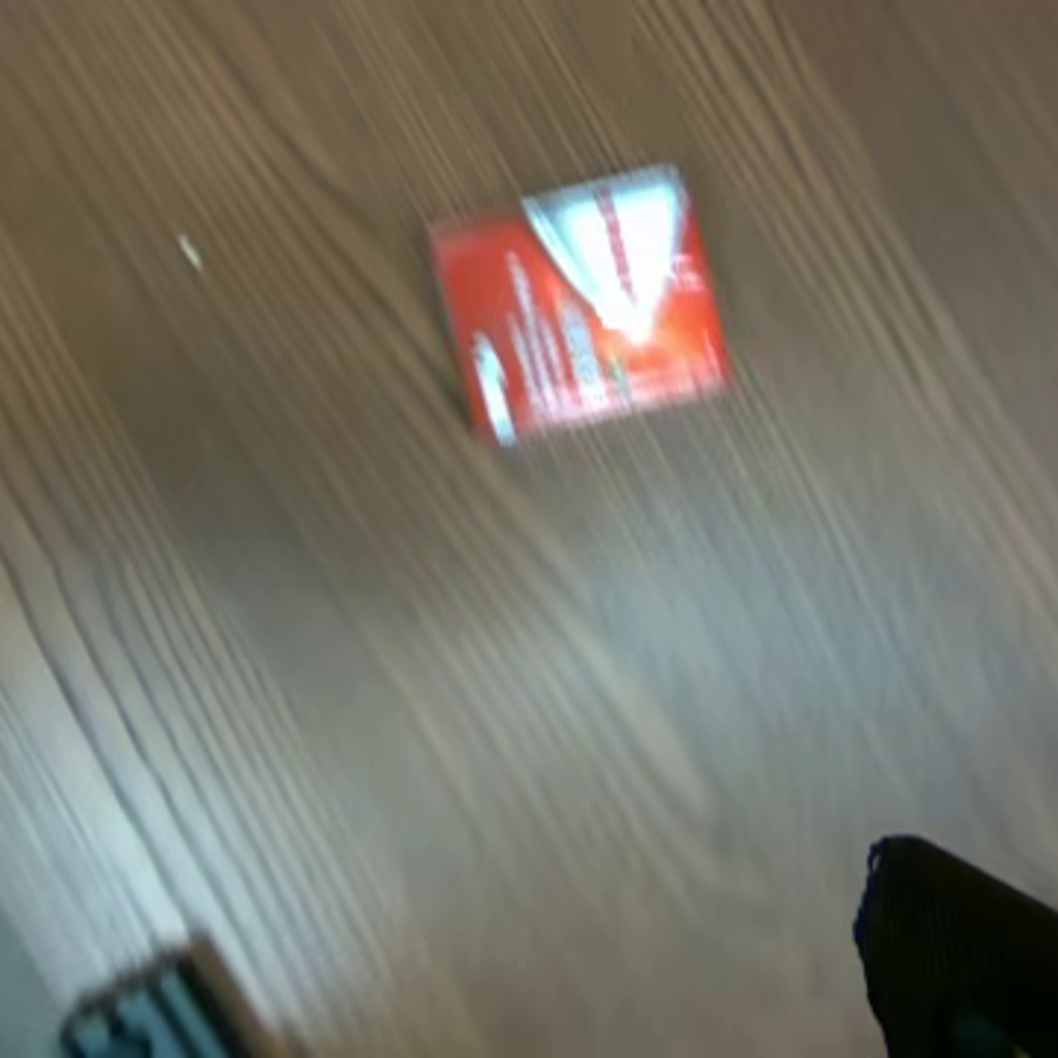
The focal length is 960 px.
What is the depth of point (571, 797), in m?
0.36
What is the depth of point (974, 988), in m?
0.08
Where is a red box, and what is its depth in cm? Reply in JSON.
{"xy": [577, 277], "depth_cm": 32.0}
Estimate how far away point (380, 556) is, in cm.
35.8
